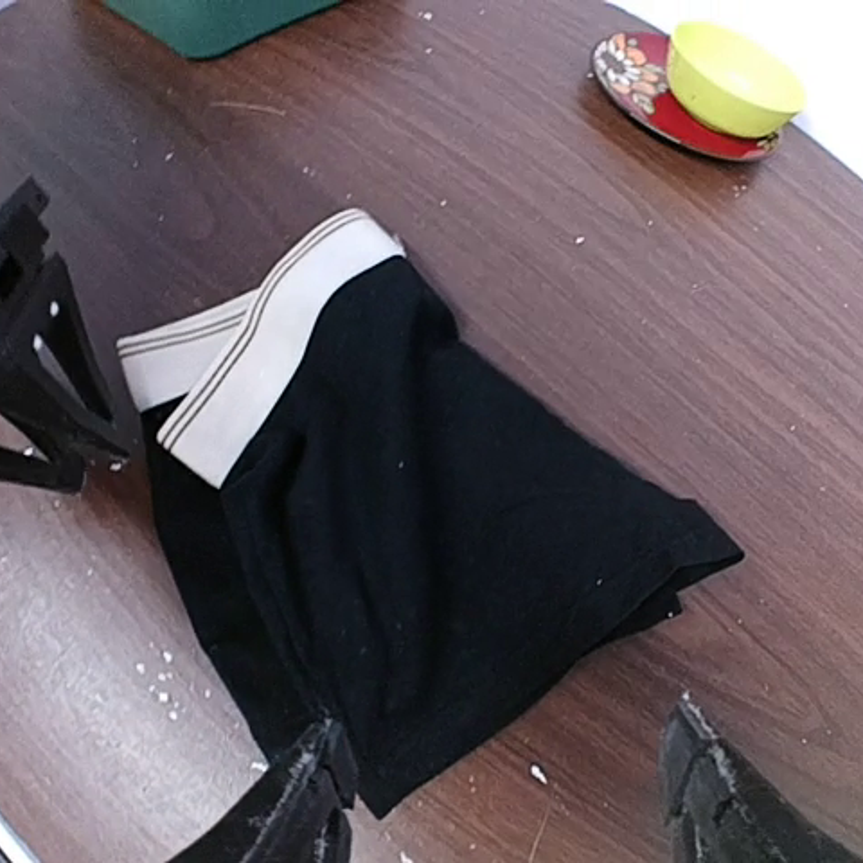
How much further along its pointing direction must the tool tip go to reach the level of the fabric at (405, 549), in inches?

Moving straight along its axis, the tool tip reaches the level of the fabric at (405, 549) after 5.5 inches.

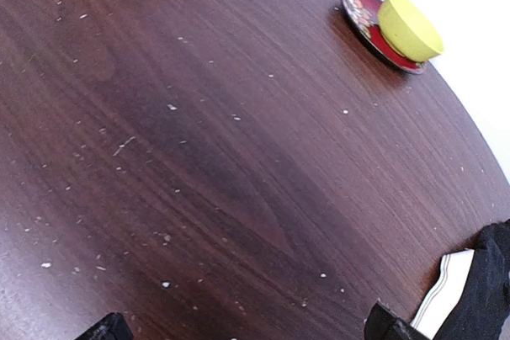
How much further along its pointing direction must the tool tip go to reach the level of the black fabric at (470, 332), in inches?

Moving straight along its axis, the tool tip reaches the level of the black fabric at (470, 332) after 2.9 inches.

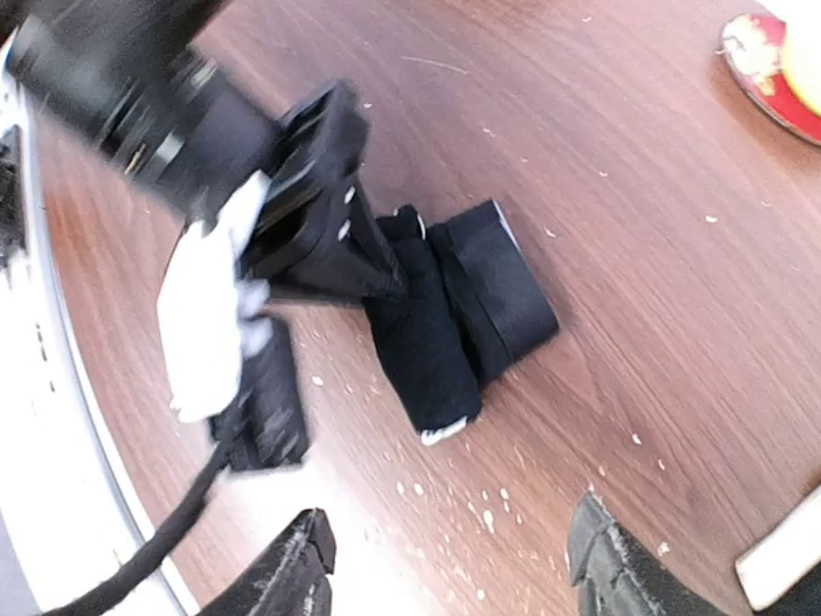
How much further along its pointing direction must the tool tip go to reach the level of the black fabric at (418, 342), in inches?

Moving straight along its axis, the tool tip reaches the level of the black fabric at (418, 342) after 5.2 inches.

